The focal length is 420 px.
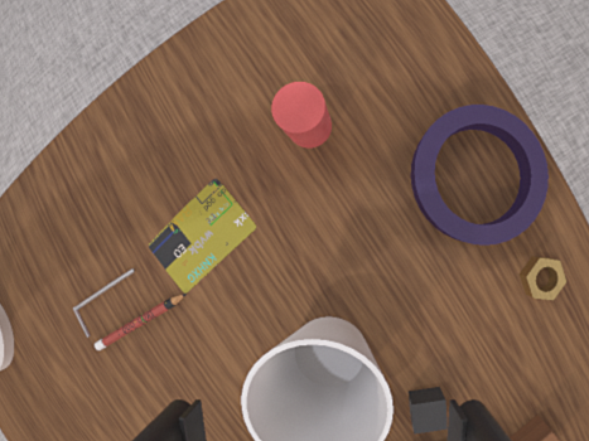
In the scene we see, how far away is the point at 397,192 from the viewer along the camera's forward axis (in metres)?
0.313

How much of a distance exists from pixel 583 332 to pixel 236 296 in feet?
0.985

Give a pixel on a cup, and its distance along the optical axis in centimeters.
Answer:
[318, 398], 29.9 centimeters

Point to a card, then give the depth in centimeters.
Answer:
[201,236], 33.8 centimeters

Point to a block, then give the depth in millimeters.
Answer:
[428, 410], 284 millimeters

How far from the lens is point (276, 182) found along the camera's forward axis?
1.076ft

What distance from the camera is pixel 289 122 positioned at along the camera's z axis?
0.265 metres

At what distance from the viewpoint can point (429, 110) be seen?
308mm

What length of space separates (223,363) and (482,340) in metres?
0.217

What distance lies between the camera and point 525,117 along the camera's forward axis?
0.295 metres

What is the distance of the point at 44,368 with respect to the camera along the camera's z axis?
37.2 centimetres

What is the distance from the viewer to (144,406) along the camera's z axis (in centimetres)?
35.2

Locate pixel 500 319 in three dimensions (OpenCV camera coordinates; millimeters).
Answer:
(165, 80, 300)

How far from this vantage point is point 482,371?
11.90 inches

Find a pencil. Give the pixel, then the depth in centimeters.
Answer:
(139, 321), 34.2 centimeters

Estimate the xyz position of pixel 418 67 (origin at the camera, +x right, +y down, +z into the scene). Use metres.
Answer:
(0.096, -0.125, 0.309)

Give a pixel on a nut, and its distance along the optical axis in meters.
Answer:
(551, 282), 0.285 meters

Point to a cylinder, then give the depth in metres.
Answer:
[302,114], 0.263 metres

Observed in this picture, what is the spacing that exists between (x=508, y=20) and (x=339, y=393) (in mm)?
1030

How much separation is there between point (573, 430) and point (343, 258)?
0.273 meters
